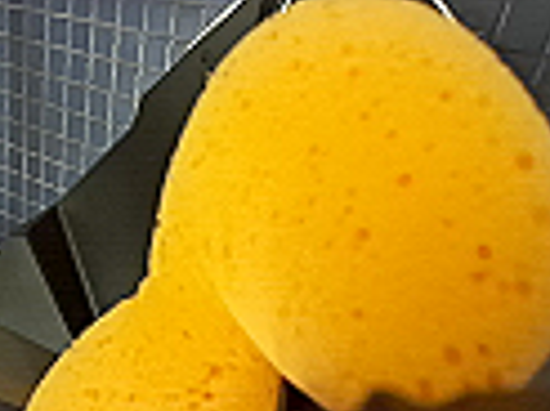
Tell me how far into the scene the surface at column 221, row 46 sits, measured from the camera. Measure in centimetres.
around 27.3 cm

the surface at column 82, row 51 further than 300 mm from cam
yes

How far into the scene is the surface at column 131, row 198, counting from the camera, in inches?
around 14.6 in

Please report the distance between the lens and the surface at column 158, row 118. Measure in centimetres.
around 30.8 cm

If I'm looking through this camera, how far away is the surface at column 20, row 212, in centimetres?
around 80.4 cm

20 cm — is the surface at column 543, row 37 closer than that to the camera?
no

